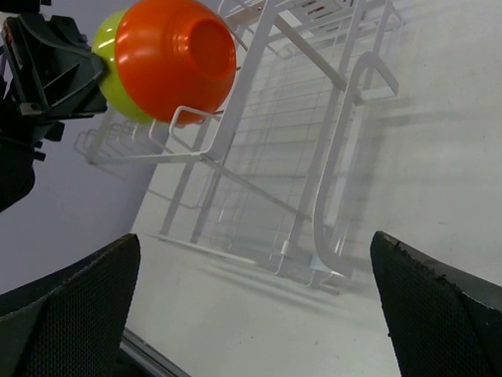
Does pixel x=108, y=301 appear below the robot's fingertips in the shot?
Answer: yes
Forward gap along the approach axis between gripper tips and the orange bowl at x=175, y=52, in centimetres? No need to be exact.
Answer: 18 cm
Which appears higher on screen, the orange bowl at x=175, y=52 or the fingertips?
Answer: the orange bowl at x=175, y=52
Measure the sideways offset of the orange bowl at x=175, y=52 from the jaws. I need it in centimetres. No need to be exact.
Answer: left: 6 cm
